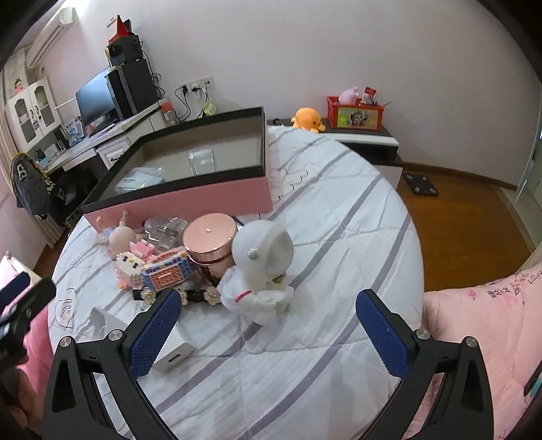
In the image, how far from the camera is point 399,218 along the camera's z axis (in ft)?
0.66

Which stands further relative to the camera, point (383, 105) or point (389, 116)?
point (389, 116)

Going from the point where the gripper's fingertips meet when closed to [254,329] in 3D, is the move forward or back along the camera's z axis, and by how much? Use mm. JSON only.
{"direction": "forward", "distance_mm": 20}

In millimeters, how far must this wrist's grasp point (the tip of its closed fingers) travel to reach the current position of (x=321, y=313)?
53

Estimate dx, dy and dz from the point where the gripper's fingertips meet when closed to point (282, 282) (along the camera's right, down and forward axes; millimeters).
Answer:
(12, 6, 43)

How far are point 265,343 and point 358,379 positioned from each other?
7.5 cm

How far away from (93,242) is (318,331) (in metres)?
0.34

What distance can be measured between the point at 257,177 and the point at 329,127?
44.32 inches

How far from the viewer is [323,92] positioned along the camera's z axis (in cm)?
110.6

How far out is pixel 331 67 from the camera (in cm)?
96.1

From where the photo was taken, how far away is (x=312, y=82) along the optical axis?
1064 millimetres

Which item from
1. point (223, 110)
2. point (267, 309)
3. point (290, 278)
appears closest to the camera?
point (267, 309)

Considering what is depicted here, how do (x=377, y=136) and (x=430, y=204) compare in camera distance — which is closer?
(x=377, y=136)

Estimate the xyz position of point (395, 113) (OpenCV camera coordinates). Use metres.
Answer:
(0.913, -0.846, 1.101)

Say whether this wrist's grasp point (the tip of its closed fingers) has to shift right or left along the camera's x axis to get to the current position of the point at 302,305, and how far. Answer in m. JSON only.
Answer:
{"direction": "right", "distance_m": 0.027}

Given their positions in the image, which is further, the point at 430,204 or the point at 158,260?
the point at 430,204

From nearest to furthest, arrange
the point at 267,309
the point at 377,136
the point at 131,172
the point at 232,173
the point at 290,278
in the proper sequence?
1. the point at 267,309
2. the point at 290,278
3. the point at 232,173
4. the point at 131,172
5. the point at 377,136

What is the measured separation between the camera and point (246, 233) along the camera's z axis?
0.14 meters

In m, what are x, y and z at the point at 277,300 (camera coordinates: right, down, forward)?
(0.006, 0.044, 0.128)

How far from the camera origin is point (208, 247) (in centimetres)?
15.0

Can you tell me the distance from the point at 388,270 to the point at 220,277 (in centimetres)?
14.8

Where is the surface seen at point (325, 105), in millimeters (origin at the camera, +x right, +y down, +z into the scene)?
(385, -843, 1170)

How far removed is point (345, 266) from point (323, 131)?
43.15 inches

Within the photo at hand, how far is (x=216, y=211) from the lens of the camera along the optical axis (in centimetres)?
23.3

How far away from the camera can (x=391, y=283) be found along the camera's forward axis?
154 millimetres

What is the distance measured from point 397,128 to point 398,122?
4.6cm

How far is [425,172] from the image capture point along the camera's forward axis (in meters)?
1.37
